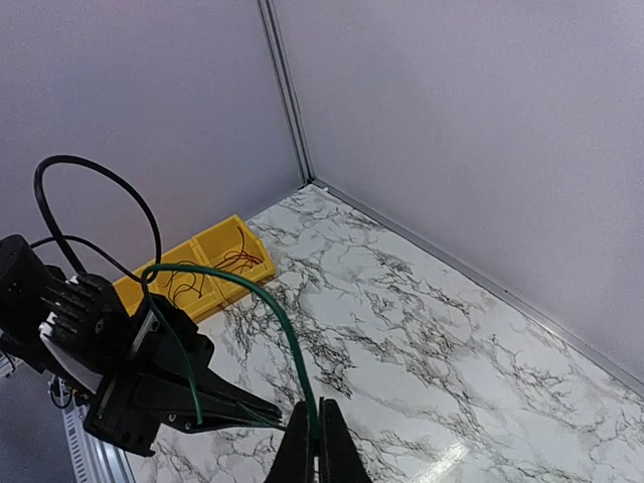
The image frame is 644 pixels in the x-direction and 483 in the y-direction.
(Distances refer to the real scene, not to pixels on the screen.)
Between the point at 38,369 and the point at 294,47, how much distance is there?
801 mm

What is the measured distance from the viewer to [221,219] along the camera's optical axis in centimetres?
94.3

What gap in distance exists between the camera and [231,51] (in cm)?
74.5

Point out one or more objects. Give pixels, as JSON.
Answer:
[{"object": "yellow bin", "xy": [216, 257]}]

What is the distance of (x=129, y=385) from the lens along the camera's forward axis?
6.44 inches

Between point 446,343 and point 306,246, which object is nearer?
point 446,343

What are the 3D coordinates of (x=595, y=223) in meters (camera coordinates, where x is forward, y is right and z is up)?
(0.371, 0.390, 0.021)

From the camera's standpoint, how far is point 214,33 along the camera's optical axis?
69.9 cm

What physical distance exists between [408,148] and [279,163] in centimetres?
44.3

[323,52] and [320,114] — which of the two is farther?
[320,114]

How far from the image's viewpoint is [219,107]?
2.615 ft

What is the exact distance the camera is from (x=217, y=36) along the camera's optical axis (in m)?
0.71

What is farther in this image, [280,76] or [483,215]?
[280,76]

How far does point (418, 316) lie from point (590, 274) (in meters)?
0.30

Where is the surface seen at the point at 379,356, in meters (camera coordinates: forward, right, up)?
(0.544, 0.109, -0.194)

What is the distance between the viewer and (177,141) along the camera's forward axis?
0.77 m

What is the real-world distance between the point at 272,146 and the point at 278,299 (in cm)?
45.4

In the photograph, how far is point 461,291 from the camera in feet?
1.98
